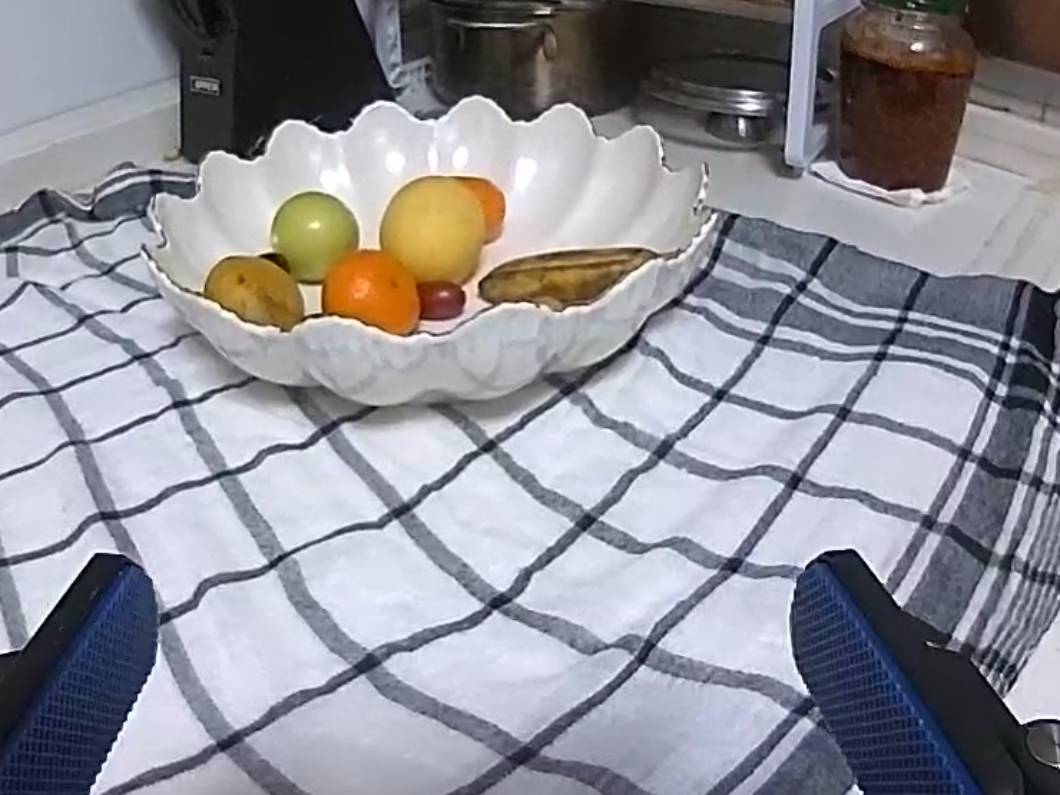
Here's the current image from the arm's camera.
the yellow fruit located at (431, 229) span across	5 centimetres
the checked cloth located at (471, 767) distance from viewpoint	24 centimetres
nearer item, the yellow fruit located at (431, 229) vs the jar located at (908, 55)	the yellow fruit
